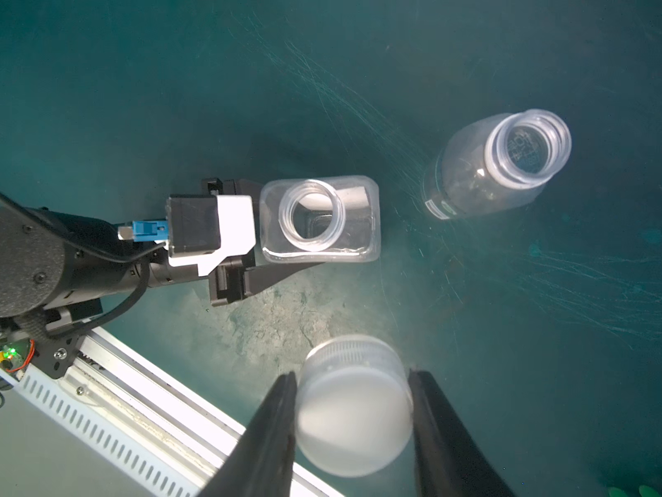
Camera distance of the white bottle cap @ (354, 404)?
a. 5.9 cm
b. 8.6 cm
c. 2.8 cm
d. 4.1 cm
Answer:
b. 8.6 cm
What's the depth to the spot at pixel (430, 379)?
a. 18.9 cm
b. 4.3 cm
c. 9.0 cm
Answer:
c. 9.0 cm
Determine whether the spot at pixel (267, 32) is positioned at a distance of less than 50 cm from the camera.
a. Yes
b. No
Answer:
a. Yes
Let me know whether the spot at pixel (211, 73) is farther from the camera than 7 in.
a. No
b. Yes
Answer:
b. Yes
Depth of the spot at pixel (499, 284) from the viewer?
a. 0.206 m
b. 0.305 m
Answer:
b. 0.305 m
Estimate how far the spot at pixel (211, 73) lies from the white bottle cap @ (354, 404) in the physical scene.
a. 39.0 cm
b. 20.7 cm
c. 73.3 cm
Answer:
a. 39.0 cm
